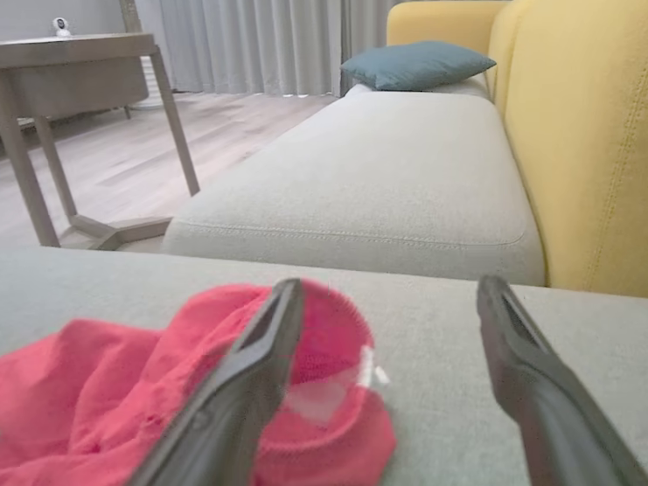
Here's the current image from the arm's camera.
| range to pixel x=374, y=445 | 20.7 cm. |
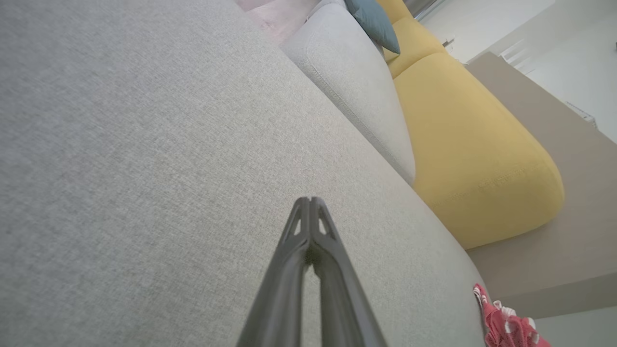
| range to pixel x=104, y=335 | 10.8 cm. |
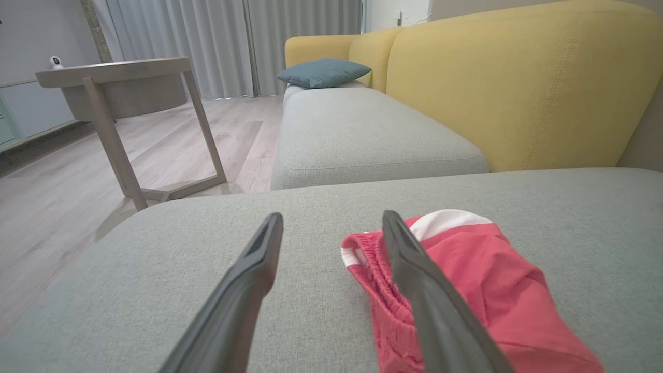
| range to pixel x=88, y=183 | 131.3 cm. |
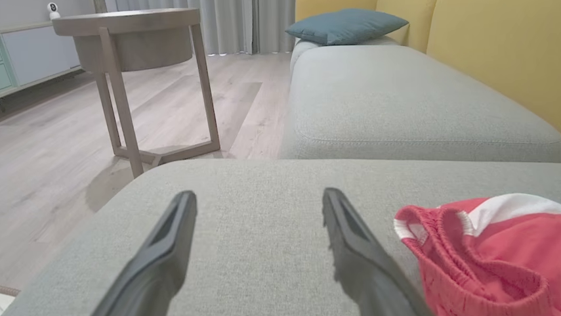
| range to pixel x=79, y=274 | 29.0 cm. |
